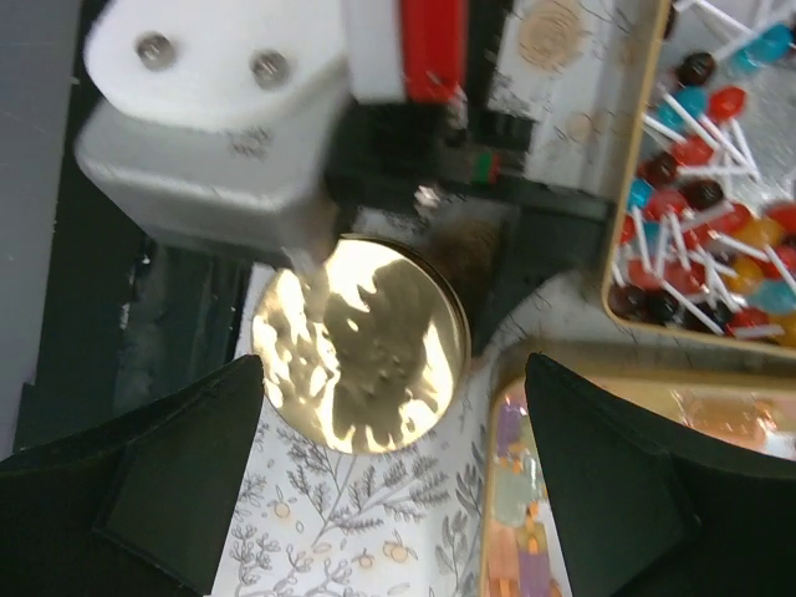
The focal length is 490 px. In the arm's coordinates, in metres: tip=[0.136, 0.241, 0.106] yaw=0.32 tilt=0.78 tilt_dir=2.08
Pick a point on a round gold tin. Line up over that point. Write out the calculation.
Round gold tin: at (363, 338)
Going straight down, the gripper lands at: (408, 348)
Gap right in the picture ≈ -0.016 m
Gap up in the picture ≈ 0.002 m
Picture right, in the arm's axes = (cos(yaw), sin(yaw)) = (cos(0.32), sin(0.32)) = (0.949, 0.315)
Picture up, in the arm's axes = (-sin(yaw), cos(yaw)) = (-0.315, 0.949)
Move = gap right × picture right + gap up × picture up = -0.016 × (0.949, 0.315) + 0.002 × (-0.315, 0.949) = (-0.016, -0.003) m
Target = tip + move = (0.136, 0.241) + (-0.016, -0.003) = (0.120, 0.238) m
Distance to move = √((-0.016)² + (-0.003)²) = 0.016 m
Lined up before the move (within 0.02 m)? 0.016 < 0.02, so yes
